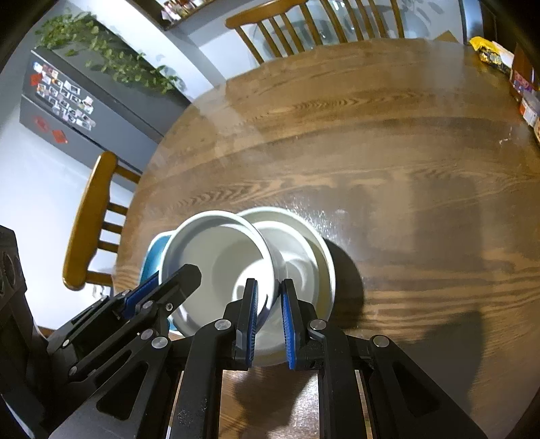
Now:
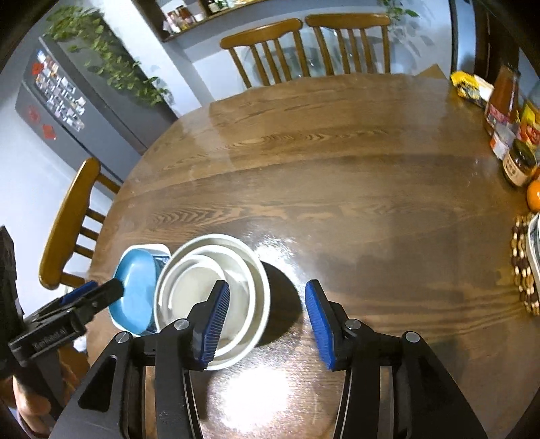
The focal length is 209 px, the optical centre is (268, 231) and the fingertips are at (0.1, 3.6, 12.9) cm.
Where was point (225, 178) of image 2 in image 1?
[257, 151]
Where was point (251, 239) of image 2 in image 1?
[298, 212]
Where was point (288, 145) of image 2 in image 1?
[321, 111]
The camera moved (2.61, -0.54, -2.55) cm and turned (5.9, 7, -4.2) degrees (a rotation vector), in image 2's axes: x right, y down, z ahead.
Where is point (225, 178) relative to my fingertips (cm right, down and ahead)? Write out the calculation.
In image 1: (257, 151)
Lens distortion: too large to triangulate
Estimated depth ≈ 33.5 cm
Right of the camera ≈ -7.2 cm
Down from the camera ≈ -8.8 cm
Offset = (right, down, depth) − fingertips = (-7.2, -8.8, 33.5) − (0.1, 3.6, 12.9) = (-7.3, -12.4, 20.6) cm
Would closing now pinch that exact spot? no
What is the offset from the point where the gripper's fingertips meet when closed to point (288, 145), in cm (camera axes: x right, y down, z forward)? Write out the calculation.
In image 1: (321, 111)
Lens distortion: too large to triangulate
Estimated depth ≈ 32.5 cm
Right of the camera ≈ 3.2 cm
Down from the camera ≈ -14.4 cm
Offset = (right, down, depth) − fingertips = (3.2, -14.4, 32.5) − (0.1, 3.6, 12.9) = (3.1, -18.0, 19.6) cm
Would closing now pinch that exact spot? no
